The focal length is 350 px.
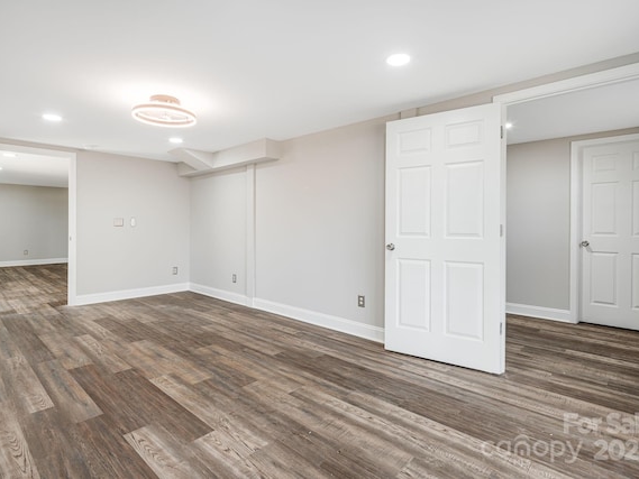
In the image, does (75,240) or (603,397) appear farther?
(75,240)

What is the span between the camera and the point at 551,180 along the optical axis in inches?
170

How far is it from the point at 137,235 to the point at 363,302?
158 inches

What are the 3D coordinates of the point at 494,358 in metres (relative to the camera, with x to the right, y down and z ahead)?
(1.36, 0.92, 2.71)

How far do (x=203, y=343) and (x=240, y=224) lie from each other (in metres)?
2.14

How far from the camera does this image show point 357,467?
5.49 feet

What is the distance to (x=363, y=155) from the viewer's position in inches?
144

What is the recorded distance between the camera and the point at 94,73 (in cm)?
251

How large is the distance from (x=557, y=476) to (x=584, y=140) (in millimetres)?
3916

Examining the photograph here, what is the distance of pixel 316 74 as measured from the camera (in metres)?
2.54

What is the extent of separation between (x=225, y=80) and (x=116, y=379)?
2409mm

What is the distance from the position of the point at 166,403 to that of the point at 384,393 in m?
1.45

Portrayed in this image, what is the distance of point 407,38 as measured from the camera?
205 centimetres

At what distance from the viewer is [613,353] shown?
10.4 ft

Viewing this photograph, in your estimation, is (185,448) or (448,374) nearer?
(185,448)

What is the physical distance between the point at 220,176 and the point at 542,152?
453 cm

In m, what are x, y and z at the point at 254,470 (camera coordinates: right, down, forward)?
(-0.31, 1.10, 1.65)

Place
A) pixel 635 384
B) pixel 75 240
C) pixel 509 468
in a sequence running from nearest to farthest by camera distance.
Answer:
1. pixel 509 468
2. pixel 635 384
3. pixel 75 240

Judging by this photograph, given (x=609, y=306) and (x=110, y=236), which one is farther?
(x=110, y=236)

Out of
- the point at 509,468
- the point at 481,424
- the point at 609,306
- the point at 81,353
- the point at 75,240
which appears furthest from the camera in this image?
the point at 75,240

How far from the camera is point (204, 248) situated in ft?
19.4

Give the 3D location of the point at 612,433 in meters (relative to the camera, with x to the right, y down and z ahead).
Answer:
(1.64, 1.08, 1.94)

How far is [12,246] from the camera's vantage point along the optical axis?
31.2ft
